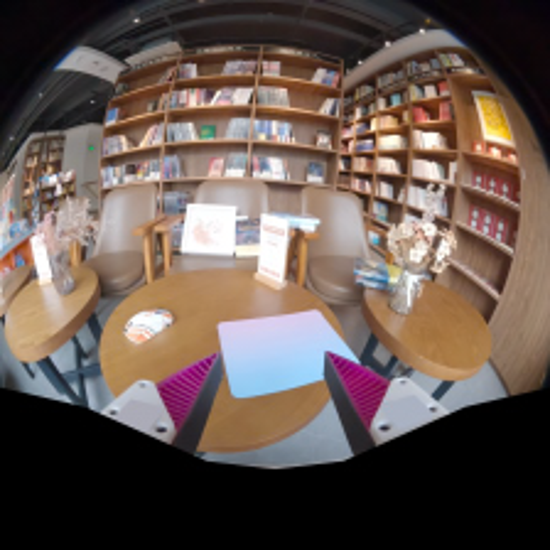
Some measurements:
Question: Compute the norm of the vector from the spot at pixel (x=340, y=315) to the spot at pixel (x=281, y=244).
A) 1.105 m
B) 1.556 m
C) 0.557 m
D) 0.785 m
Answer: A)

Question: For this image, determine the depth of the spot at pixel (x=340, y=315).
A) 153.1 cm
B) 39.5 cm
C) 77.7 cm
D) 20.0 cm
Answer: A)

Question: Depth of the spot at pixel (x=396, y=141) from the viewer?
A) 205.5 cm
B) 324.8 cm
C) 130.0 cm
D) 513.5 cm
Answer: A)

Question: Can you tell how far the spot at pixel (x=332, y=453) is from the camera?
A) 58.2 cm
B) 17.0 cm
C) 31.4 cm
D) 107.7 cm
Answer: A)

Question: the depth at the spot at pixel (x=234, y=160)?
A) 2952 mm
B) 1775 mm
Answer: B)

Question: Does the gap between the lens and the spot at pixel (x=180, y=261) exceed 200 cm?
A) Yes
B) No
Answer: B)

